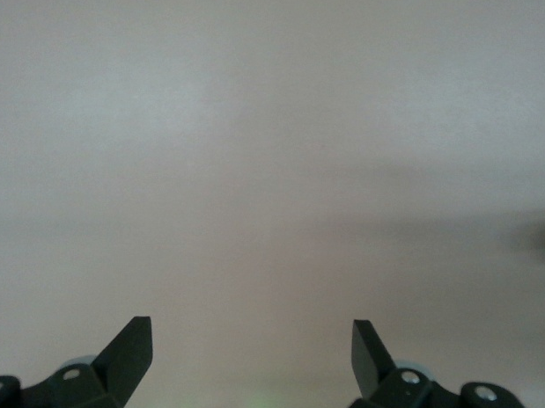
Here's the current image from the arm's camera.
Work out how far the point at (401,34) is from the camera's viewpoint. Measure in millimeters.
That's 542 millimeters.

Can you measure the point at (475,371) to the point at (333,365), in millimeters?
Looks like 288 millimeters.

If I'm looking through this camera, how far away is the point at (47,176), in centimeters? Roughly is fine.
59 centimeters.

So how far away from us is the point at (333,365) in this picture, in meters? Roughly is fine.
Estimated at 0.66 meters.

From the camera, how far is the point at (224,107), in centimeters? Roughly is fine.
About 56 centimeters.

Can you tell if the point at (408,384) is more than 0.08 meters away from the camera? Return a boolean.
True

